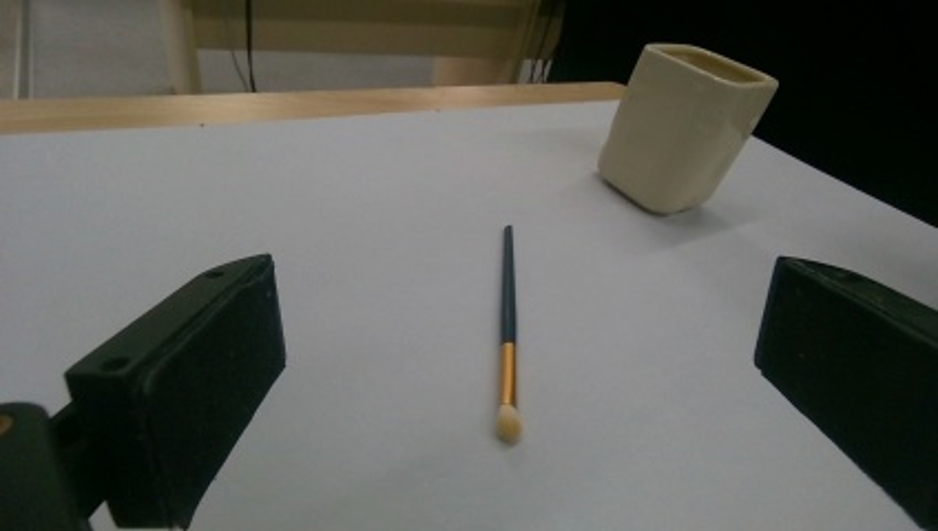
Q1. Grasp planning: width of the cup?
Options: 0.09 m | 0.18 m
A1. 0.09 m

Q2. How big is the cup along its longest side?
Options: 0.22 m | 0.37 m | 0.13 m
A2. 0.13 m

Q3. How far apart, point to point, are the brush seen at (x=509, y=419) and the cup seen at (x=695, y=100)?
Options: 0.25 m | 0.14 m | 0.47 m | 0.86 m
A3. 0.25 m

